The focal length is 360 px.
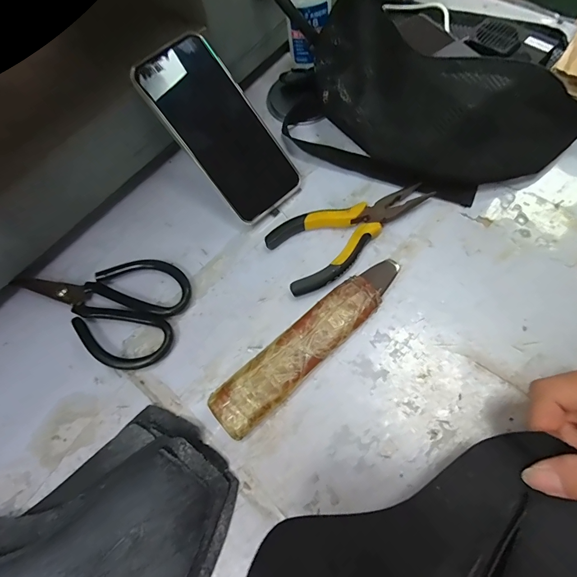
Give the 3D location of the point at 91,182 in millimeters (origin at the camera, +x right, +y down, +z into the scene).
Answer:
(-201, -108, 367)

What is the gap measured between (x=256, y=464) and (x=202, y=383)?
0.254 ft

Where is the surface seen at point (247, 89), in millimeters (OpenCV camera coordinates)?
(-49, -241, 437)

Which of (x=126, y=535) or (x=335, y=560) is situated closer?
(x=335, y=560)

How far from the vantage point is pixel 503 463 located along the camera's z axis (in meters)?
0.226

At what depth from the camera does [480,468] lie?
225mm

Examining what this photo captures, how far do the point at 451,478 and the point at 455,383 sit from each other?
72 millimetres

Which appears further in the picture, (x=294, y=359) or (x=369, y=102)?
(x=369, y=102)

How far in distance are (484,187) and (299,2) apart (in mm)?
264

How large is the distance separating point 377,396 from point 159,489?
171 mm

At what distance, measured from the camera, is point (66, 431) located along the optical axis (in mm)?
295

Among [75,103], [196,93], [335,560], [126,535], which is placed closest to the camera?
[335,560]

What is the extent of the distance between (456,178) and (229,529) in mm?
346

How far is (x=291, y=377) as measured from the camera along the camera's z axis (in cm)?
27.7

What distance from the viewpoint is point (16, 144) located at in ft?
1.113

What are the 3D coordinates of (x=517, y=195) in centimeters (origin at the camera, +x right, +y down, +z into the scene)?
(21.2, -8.6, 33.4)

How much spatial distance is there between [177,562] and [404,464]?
16.5 cm

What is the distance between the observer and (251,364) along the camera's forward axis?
0.283 meters

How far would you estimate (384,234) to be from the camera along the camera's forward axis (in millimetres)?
333

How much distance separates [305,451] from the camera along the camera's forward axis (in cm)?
26.8

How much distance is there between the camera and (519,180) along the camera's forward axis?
0.335m

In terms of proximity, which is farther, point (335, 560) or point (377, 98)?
point (377, 98)

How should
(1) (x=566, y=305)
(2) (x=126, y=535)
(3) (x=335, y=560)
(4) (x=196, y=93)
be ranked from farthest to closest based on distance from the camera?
(4) (x=196, y=93), (1) (x=566, y=305), (2) (x=126, y=535), (3) (x=335, y=560)
